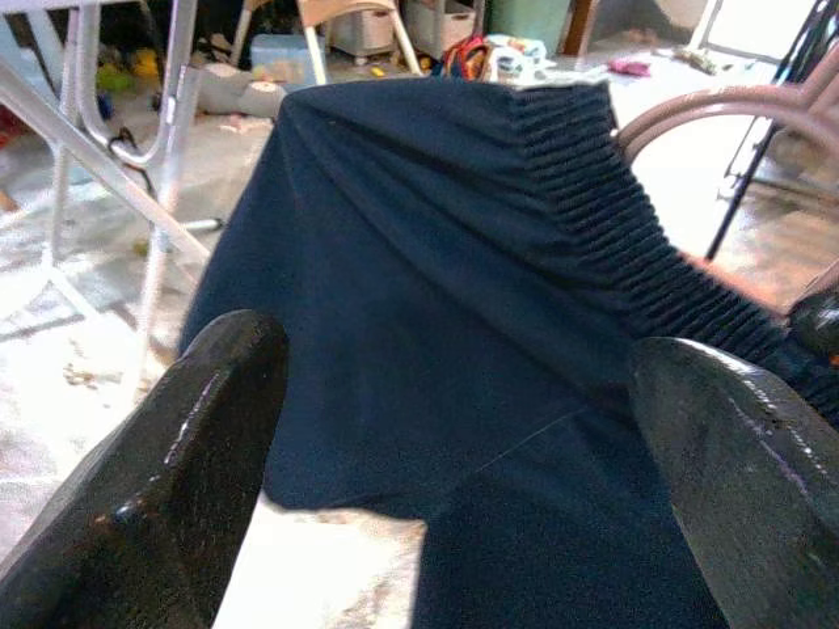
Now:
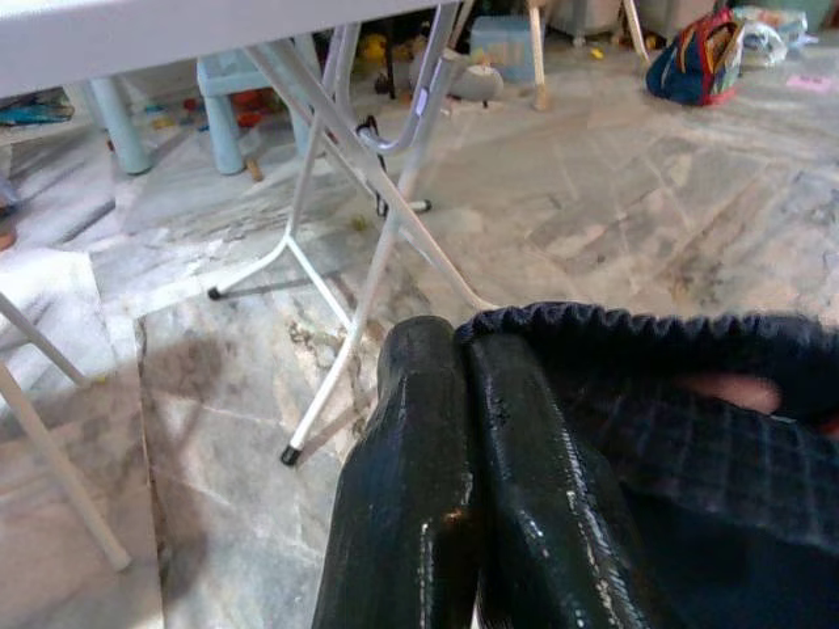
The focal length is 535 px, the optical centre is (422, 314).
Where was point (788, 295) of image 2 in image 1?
hidden
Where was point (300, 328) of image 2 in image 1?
[79, 368]
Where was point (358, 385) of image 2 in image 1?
hidden
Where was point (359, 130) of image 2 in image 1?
[112, 143]
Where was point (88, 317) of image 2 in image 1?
out of view
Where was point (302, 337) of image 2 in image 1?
[81, 378]
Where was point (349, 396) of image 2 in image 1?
hidden
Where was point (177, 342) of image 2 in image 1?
out of view
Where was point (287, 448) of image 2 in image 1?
hidden
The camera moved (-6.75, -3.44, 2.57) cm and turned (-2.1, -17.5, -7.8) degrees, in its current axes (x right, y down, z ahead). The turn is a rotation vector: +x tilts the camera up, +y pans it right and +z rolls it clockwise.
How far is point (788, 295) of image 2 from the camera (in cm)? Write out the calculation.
Match in image 1: hidden, so can't triangulate
Depth by eye ≈ 115.1 cm
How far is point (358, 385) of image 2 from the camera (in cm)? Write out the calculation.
Match in image 1: hidden, so can't triangulate
Depth by eye ≈ 103.3 cm
